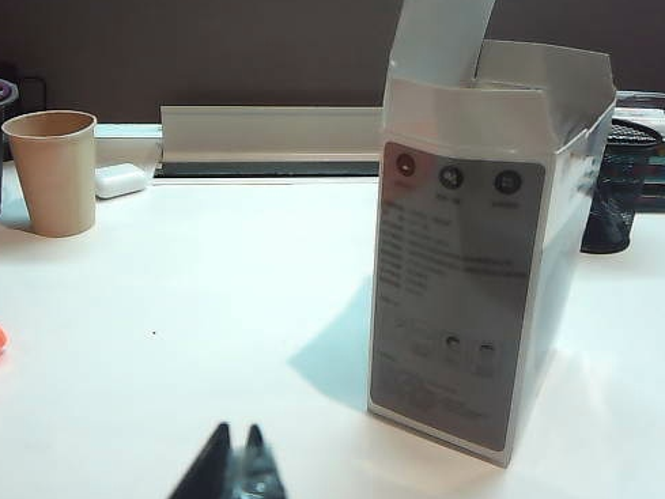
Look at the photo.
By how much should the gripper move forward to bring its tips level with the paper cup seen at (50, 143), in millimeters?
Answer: roughly 382 millimeters
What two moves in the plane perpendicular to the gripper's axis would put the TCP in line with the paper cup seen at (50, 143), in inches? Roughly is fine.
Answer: left by 7 inches, down by 5 inches
